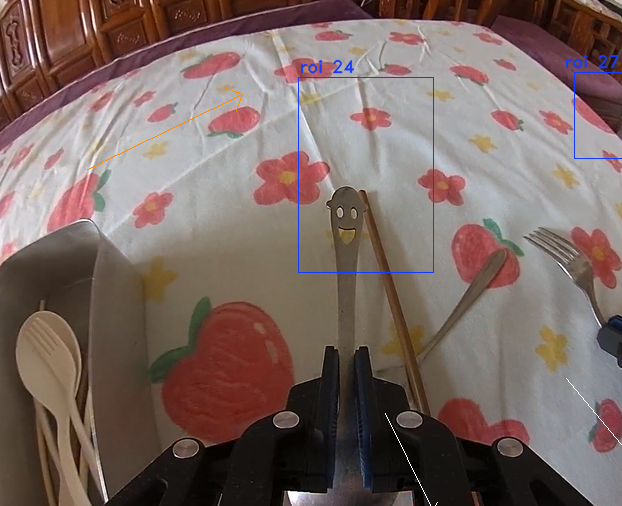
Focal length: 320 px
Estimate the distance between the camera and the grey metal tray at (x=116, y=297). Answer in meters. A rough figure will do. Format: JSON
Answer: {"value_m": 0.15}
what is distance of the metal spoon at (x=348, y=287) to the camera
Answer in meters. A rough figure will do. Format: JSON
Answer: {"value_m": 0.13}
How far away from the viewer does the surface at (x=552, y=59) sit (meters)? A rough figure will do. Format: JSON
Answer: {"value_m": 0.57}
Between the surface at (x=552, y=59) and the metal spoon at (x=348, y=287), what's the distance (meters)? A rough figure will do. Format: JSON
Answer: {"value_m": 0.93}
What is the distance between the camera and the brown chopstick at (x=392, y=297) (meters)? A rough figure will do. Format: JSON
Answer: {"value_m": 0.17}
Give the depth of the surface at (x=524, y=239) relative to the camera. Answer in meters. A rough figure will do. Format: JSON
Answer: {"value_m": 0.19}
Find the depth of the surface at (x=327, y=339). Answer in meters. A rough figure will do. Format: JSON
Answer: {"value_m": 0.17}
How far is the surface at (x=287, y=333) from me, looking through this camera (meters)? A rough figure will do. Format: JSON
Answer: {"value_m": 0.17}
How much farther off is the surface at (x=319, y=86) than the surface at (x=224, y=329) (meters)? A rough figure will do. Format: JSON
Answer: {"value_m": 0.13}
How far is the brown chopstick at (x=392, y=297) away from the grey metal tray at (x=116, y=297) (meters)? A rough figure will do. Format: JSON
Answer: {"value_m": 0.15}
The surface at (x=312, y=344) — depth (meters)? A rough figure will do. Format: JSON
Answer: {"value_m": 0.17}
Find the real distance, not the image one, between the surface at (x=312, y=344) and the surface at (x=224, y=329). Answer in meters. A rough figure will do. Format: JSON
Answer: {"value_m": 0.05}
